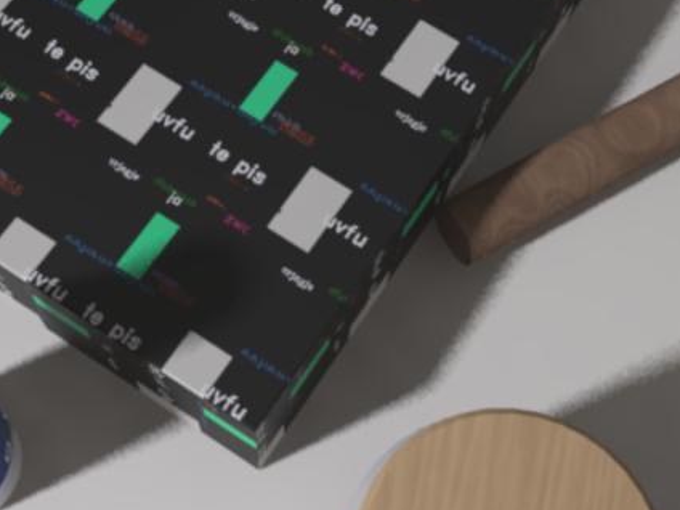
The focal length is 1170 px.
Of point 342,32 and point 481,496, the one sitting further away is point 342,32.
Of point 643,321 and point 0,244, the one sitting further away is point 643,321.
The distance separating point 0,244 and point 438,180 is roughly 14.4 cm.
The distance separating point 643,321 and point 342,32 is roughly 15.0 cm.
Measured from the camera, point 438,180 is 39.4 cm away.
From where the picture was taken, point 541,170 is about 41.6 cm away.
